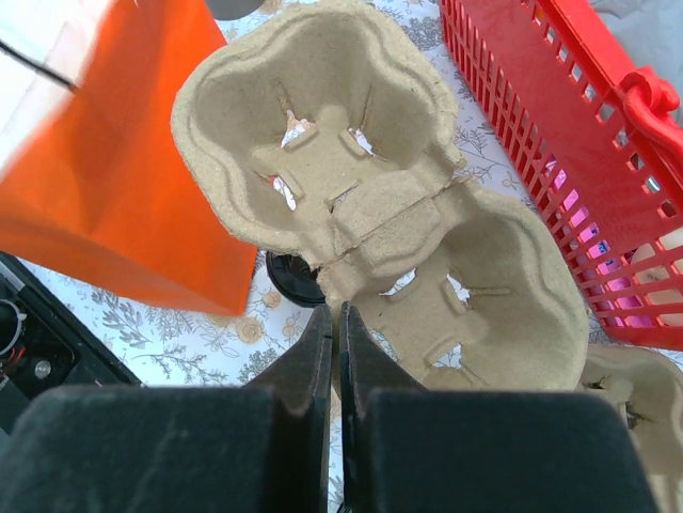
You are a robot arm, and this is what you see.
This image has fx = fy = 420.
Query: Depth of the red basket at [555, 128] from the viewer?
Result: roughly 30.0 centimeters
Query: Compared with the surface at [269, 475], is the brown pulp cup carrier at [352, 193] closer to the camera? (yes/no)
Result: no
Query: quick q: the surface at [276, 124] farther from cam than the surface at [620, 167]? (yes/no)
Result: no
Query: the depth at the surface at [383, 332]?
Result: roughly 18.1 centimeters
Query: I want to know how far the surface at [107, 30] is from the camera.
Result: roughly 22.6 centimeters
